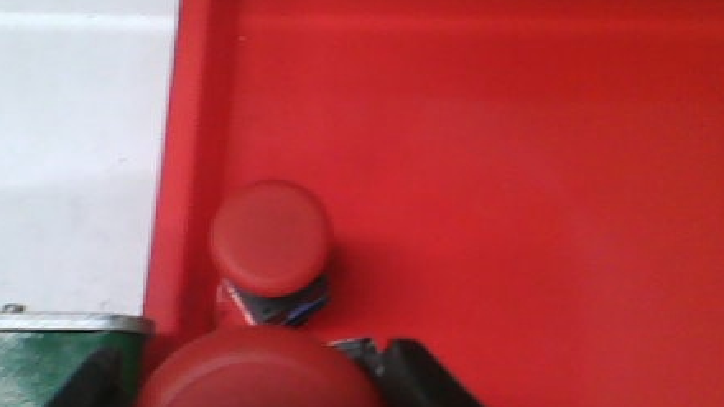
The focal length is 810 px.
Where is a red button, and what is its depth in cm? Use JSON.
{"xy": [272, 231], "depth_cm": 25.1}
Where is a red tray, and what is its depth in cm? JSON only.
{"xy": [538, 147], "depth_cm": 34.2}
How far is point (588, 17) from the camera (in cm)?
36.4
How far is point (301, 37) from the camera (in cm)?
36.5
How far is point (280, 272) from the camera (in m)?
0.25
